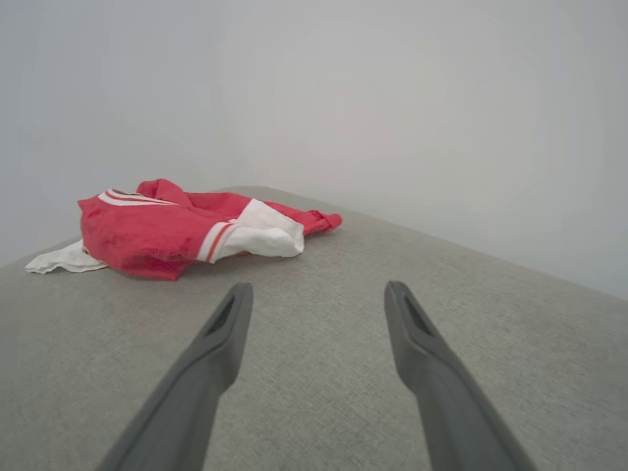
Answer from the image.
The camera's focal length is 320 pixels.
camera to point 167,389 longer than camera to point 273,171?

nope

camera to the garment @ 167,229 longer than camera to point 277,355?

yep

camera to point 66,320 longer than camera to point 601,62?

nope

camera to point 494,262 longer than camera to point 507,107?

nope

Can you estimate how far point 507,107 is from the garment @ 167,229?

about 0.413m

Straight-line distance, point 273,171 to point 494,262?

about 0.495m

